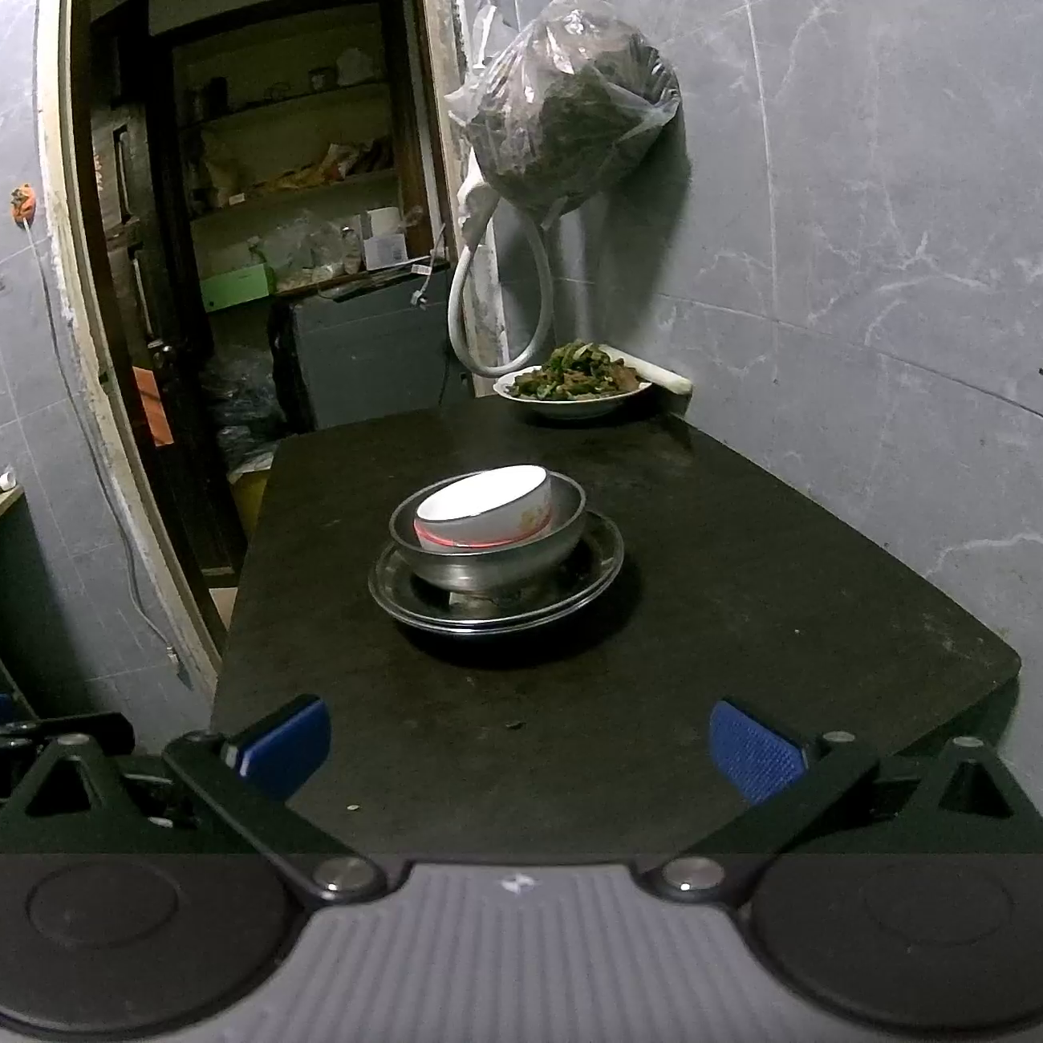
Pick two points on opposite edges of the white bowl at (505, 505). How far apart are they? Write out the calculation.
True span ≈ 8.5 cm
Edges: (414, 523), (551, 497)
Apparent span = √((551 − 414)² + (523 − 497)²) = 139 px
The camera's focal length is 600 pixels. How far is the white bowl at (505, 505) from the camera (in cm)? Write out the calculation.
Distance from the camera = focal length × true span ÷ apparent span = 600 × 8.5 ÷ 139 = 36.7 cm
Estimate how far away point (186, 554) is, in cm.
115.3
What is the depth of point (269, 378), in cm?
186.9
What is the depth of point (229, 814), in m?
0.06
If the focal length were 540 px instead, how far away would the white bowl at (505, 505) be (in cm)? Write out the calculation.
Distance from the camera = focal length × true span ÷ apparent span = 540 × 8.5 ÷ 139 = 33.0 cm
